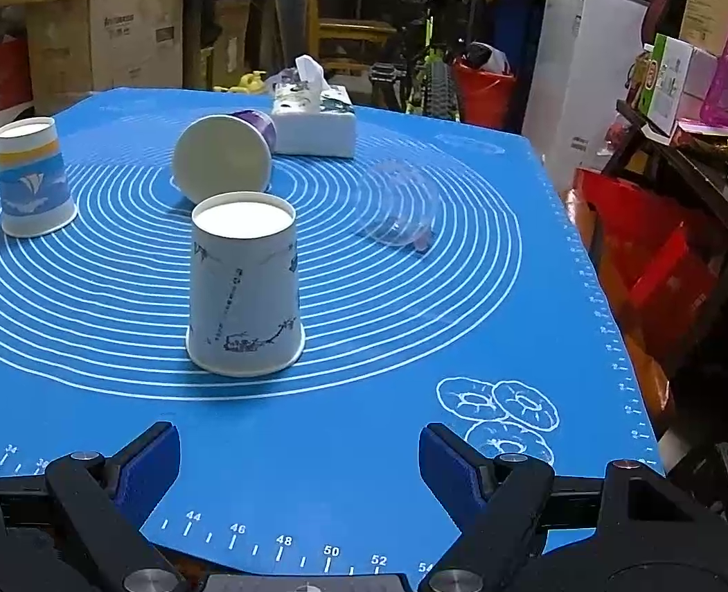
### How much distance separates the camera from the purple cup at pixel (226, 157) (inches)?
15.4 inches

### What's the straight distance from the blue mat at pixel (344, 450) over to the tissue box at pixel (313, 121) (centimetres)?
38.0 centimetres

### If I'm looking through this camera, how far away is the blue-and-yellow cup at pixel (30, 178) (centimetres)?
33.3 centimetres

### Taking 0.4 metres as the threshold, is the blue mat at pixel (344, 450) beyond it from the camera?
No

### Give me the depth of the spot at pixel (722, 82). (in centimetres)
74.4 centimetres

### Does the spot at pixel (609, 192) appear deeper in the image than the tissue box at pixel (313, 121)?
Yes

